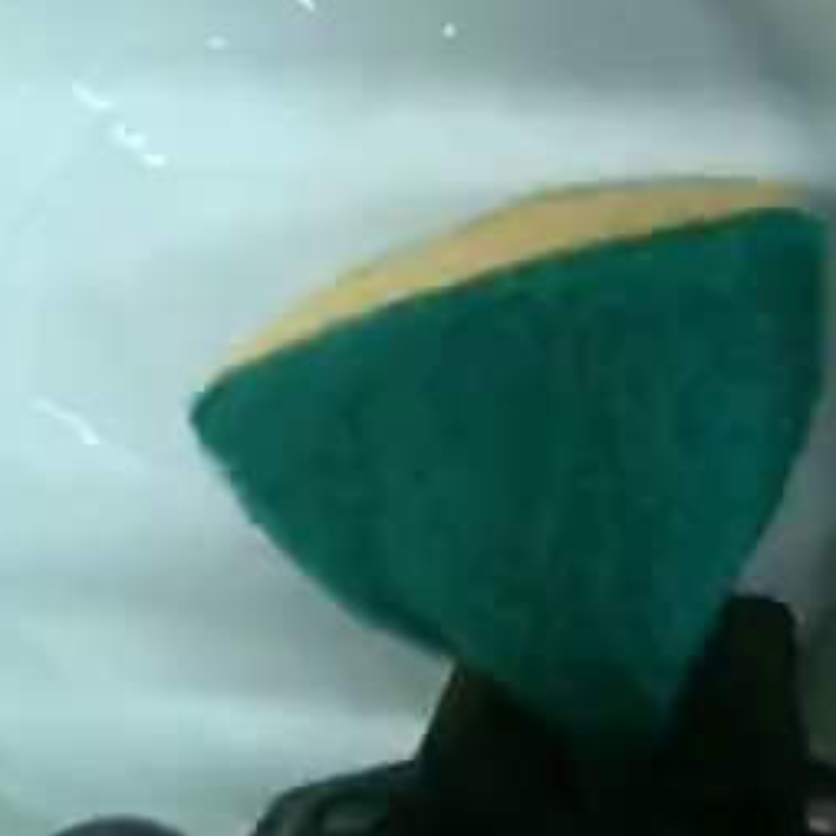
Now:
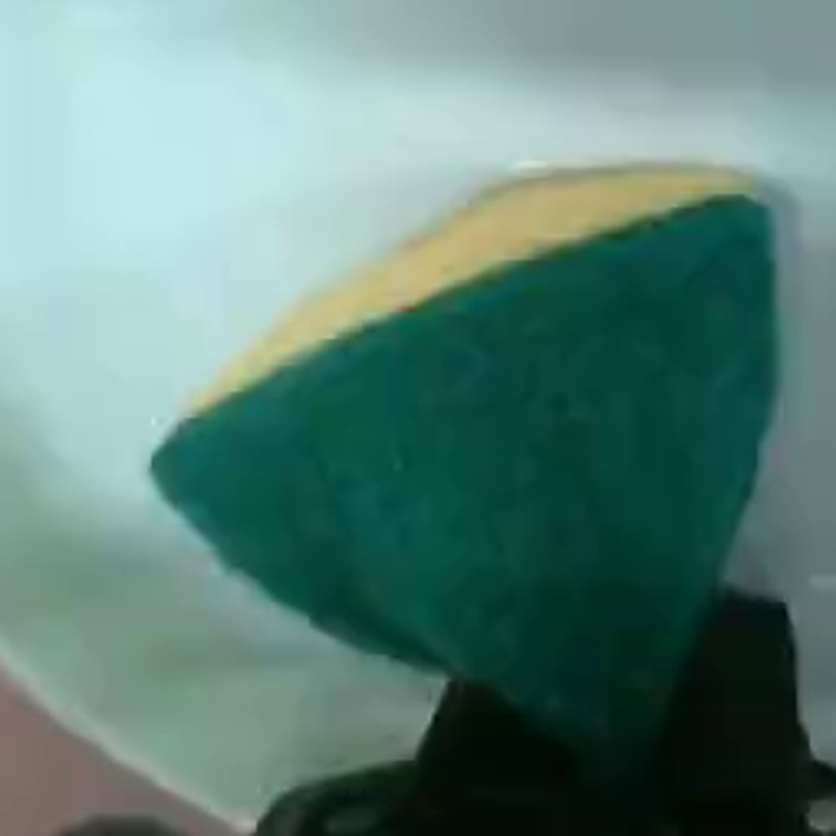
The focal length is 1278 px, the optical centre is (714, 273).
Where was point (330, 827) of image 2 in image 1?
on the gripper
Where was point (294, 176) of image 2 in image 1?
out of view
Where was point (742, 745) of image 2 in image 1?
on the gripper
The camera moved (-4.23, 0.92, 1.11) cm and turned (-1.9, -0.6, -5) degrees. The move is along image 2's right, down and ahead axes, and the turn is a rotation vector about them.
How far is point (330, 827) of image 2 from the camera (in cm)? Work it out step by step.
In image 1: it moves with the camera, so can't triangulate
Depth ≈ 10.2 cm
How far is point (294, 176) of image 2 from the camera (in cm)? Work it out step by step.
In image 1: out of view, so can't triangulate
Depth ≈ 14.8 cm
